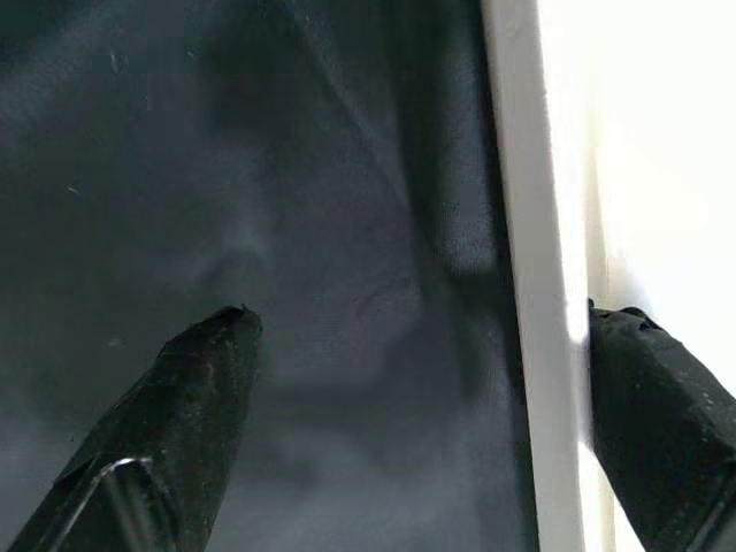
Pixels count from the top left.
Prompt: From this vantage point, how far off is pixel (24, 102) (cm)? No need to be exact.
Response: ~12 cm.

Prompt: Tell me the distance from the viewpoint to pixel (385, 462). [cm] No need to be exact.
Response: ~16 cm.

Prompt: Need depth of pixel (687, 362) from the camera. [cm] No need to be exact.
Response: ~7 cm.

